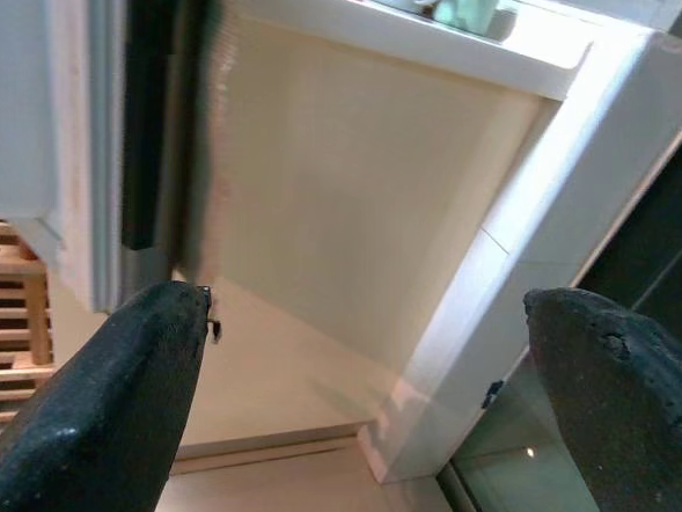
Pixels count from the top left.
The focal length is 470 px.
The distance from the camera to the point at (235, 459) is 34.1 in.
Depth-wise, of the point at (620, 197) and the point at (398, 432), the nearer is the point at (620, 197).
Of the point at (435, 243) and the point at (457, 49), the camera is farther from the point at (435, 243).
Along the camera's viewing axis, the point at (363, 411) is 36.6 in out.
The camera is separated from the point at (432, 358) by 31.2 in.
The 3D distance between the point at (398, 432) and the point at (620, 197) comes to 21.9 in.
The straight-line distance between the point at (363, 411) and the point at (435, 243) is 16.2 in.
